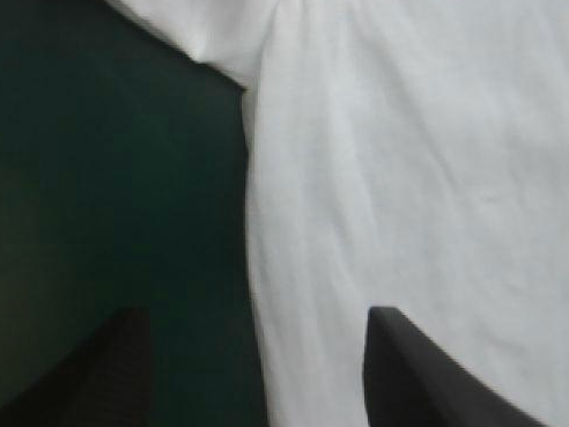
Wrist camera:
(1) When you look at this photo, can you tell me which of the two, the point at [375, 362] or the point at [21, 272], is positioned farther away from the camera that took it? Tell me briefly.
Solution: The point at [21, 272] is further.
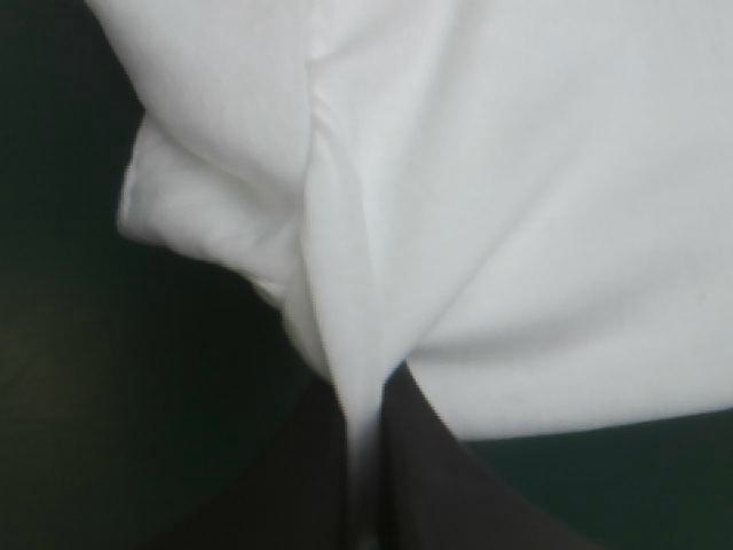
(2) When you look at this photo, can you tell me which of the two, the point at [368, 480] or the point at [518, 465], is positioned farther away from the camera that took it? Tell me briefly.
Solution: The point at [518, 465] is further.
